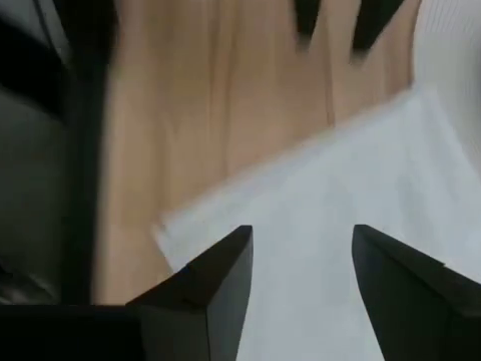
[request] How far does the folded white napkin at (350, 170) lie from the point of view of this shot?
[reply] Approx. 8.8 inches.
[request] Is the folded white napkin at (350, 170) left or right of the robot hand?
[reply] Right.
